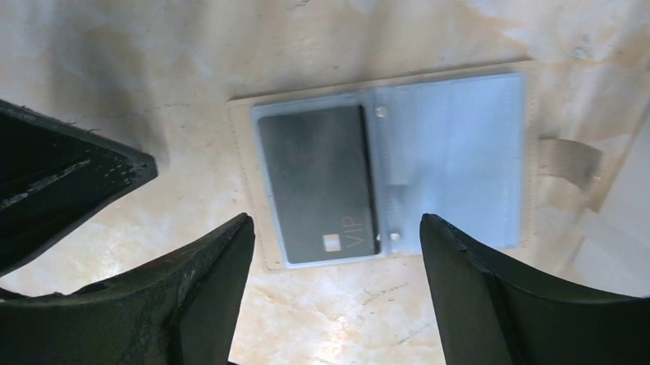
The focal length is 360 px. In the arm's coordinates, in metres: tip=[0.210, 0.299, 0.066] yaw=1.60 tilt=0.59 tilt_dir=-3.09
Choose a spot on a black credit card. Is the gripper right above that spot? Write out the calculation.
Black credit card: at (315, 139)
Going straight down, the gripper lands at: (341, 182)
Gap right in the image ≈ -0.014 m
Gap up in the image ≈ 0.023 m
Image right, in the arm's axes = (cos(yaw), sin(yaw)) = (cos(1.60), sin(1.60)) = (-0.029, 1.000)
Image up, in the arm's axes = (-sin(yaw), cos(yaw)) = (-1.000, -0.029)
Move = gap right * image right + gap up * image up = -0.014 * (-0.029, 1.000) + 0.023 * (-1.000, -0.029) = (-0.023, -0.015) m
New position = tip + move = (0.210, 0.299) + (-0.023, -0.015) = (0.187, 0.284) m
Distance to move = sqrt((-0.023)^2 + (-0.015)^2) = 0.027 m
Lined up (within 0.02 m)? 0.027 >= 0.02, so no
